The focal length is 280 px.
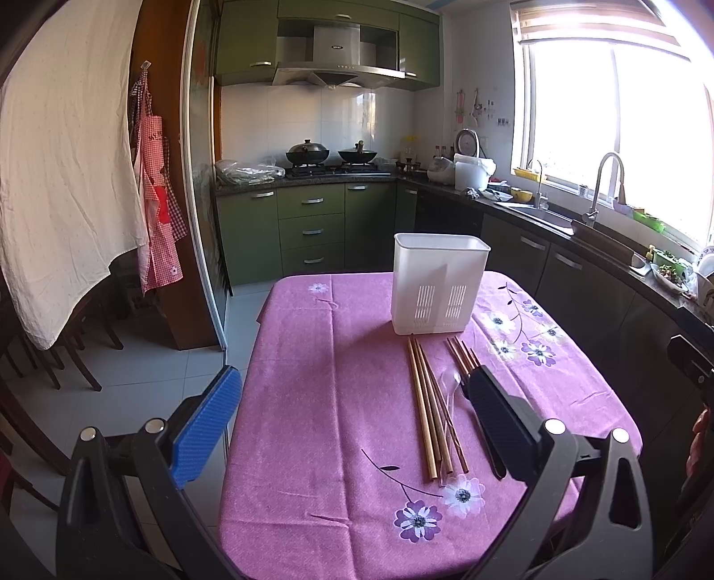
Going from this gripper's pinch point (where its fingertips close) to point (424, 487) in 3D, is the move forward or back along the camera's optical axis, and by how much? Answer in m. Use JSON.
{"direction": "forward", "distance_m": 0.097}

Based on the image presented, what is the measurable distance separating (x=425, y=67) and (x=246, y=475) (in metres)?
2.542

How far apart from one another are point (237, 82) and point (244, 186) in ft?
3.187

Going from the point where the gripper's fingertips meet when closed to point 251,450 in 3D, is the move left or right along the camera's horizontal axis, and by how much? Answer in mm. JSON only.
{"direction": "left", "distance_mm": 118}

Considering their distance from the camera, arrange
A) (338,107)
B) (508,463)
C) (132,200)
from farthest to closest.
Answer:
(338,107) > (132,200) > (508,463)

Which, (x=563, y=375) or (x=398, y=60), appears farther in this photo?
(x=398, y=60)

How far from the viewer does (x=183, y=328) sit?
129.9 cm

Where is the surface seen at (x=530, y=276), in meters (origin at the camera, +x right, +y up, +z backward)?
(0.735, 0.066, -0.974)

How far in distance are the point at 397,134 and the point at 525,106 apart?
49.35 inches

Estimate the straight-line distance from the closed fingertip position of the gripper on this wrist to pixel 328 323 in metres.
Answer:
0.352

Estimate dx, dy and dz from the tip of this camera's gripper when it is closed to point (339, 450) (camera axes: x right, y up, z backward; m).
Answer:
(-0.016, -0.142, -0.141)

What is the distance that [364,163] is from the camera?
2014mm

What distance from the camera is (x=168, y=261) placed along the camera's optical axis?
1.000 m

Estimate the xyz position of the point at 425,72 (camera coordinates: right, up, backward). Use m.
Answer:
(0.573, 1.782, -1.636)

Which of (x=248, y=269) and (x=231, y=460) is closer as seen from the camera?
(x=231, y=460)

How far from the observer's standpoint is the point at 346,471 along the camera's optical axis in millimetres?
248

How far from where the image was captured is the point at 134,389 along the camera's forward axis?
41.85 inches

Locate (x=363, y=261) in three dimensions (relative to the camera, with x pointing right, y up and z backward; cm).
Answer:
(7.6, 24.6, -213.4)

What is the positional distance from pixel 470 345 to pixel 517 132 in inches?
67.95

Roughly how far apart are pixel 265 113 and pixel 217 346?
178.0cm

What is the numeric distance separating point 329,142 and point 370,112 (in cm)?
48.6

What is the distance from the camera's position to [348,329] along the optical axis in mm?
465

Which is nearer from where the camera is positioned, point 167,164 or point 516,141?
point 167,164

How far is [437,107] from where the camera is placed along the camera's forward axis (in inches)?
73.29

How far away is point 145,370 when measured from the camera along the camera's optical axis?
1.197 m

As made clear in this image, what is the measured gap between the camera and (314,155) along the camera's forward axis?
5.806 ft

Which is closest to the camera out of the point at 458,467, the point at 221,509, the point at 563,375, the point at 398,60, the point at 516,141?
the point at 221,509
